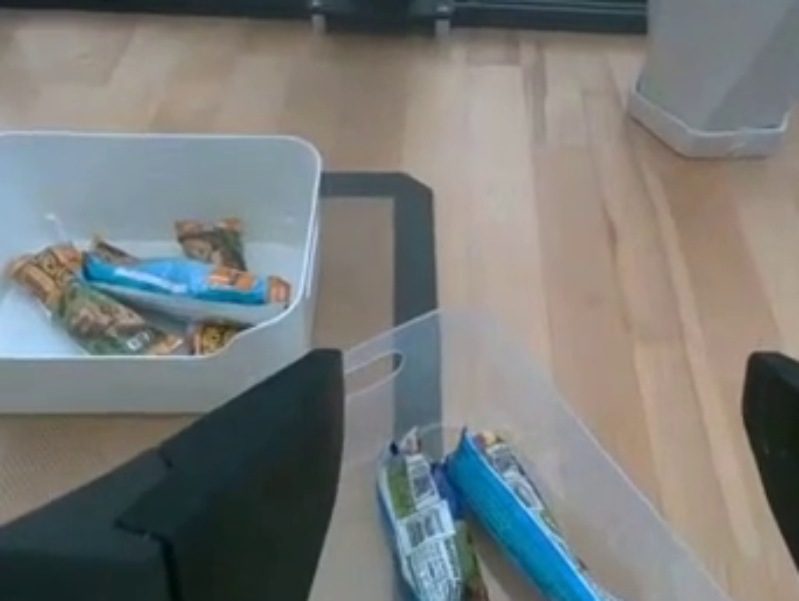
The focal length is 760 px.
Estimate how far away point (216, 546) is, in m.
0.07
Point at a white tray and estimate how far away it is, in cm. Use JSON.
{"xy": [31, 185], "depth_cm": 44.3}
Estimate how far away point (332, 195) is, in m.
0.52
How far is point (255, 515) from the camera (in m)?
0.07
